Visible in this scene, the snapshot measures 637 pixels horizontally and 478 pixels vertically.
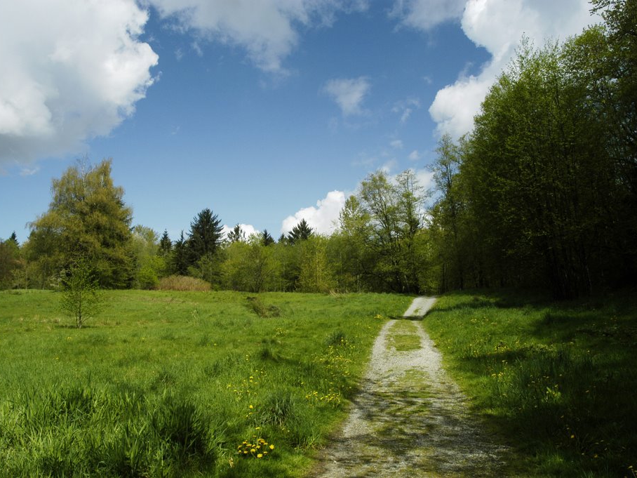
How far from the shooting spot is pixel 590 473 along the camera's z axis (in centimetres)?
455

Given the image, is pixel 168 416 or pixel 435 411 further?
pixel 435 411

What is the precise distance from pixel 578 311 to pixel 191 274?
69792 mm

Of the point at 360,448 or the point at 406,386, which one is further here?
the point at 406,386

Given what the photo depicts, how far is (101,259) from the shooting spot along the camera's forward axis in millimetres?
51084

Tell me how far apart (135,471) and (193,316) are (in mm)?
23996

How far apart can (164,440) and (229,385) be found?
3.73m

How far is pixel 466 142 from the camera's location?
138ft

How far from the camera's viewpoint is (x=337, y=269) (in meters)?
65.6

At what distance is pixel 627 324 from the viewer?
40.2 ft

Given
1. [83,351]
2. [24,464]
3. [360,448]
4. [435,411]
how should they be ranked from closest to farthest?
1. [24,464]
2. [360,448]
3. [435,411]
4. [83,351]

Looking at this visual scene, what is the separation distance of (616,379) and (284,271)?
73169mm

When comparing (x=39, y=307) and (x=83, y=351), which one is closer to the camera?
(x=83, y=351)

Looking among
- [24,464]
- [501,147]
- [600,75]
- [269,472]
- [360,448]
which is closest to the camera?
[24,464]

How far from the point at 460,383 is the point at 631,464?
17.8ft

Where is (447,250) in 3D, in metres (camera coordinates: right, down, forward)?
(14.91, 1.40, 45.03)

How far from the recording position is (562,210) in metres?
21.7

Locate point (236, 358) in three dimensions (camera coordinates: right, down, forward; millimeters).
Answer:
(-2485, 3615, 11507)

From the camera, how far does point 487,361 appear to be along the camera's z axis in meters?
11.0

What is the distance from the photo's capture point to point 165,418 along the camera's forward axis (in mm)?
5292

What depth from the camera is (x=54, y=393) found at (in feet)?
19.6

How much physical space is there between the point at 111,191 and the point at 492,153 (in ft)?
165

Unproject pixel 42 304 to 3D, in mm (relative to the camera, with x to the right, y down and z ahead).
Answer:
(-24526, 5865, 33151)
